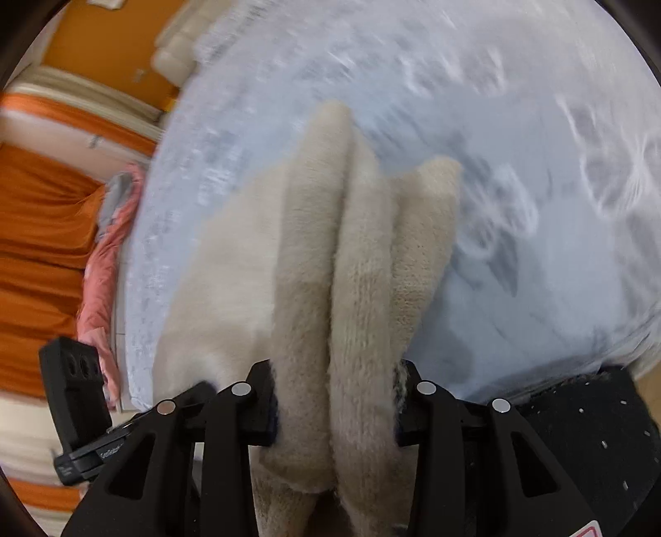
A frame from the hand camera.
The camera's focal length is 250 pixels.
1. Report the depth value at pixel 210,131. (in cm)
around 47.0 centimeters
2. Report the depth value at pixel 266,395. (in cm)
around 8.0 centimeters
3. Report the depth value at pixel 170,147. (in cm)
around 70.5 centimeters
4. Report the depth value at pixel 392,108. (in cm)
around 20.0 centimeters
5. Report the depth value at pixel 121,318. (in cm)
around 111.7 centimeters
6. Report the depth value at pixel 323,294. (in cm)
around 9.3 centimeters
